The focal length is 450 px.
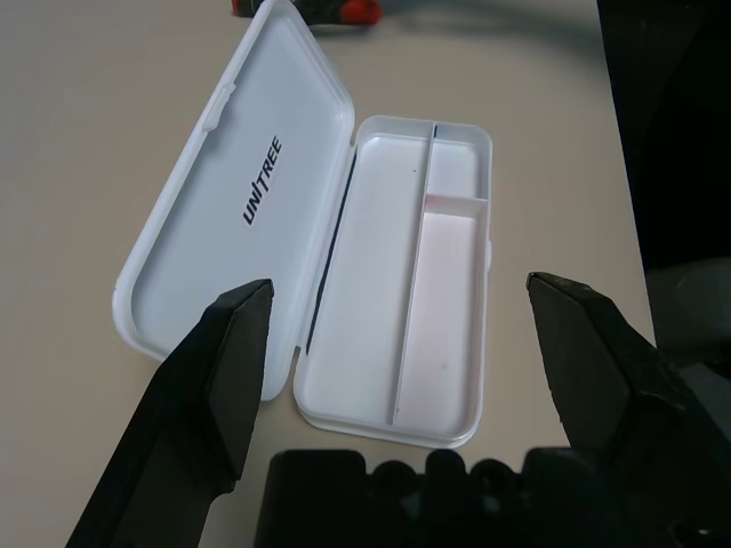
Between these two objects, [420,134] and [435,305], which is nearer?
[435,305]

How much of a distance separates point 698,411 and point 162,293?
148 mm

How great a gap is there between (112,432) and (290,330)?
9.2cm

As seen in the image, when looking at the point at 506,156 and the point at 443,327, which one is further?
the point at 506,156

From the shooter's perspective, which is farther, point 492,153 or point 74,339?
point 492,153

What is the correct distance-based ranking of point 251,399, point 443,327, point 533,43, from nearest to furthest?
point 251,399 < point 443,327 < point 533,43

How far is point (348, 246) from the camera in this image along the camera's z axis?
0.253 m

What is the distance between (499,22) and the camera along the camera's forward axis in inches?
15.09

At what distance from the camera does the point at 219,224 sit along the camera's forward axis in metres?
0.182

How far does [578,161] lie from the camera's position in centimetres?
29.8

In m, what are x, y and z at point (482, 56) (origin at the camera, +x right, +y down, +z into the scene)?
(0.092, -0.175, 0.357)

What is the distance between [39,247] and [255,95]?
0.512ft

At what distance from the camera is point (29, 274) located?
0.244 meters

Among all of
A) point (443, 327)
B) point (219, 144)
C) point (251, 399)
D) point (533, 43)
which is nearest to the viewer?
point (251, 399)

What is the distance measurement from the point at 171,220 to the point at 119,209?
0.449ft

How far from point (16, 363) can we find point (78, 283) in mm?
48

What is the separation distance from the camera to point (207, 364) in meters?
0.083

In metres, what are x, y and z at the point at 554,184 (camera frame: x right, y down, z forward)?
(0.119, -0.059, 0.287)

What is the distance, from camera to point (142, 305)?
0.146 meters

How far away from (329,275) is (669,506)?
0.188 m

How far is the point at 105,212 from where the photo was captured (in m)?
0.267

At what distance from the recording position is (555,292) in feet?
0.350

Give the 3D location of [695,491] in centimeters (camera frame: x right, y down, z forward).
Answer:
(4.8, 3.2, 6.6)
